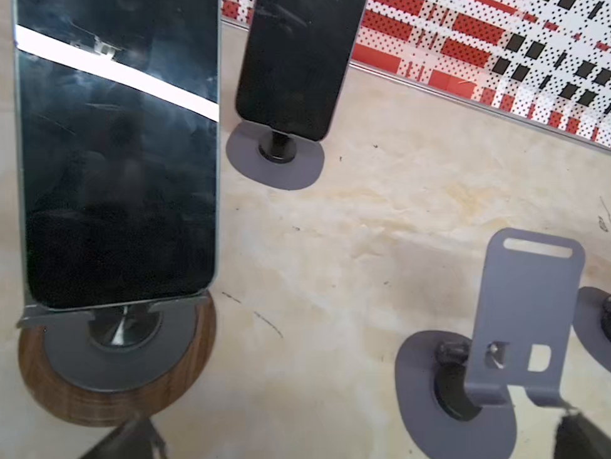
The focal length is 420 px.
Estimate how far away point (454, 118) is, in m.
0.51
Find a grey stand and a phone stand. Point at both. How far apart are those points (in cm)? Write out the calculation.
Grey stand: pixel (277, 159), depth: about 35.8 cm
Phone stand: pixel (472, 426), depth: about 26.2 cm
Difference across the image: about 21.4 cm
Depth difference = 35.8 - 26.2 = 9.6 cm
Straight-line distance = sqrt(difference across the image^2 + depth difference^2) = sqrt(21.4^2 + 9.6^2) = 23.5 cm
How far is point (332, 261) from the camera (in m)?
0.31
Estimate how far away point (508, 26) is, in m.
0.55
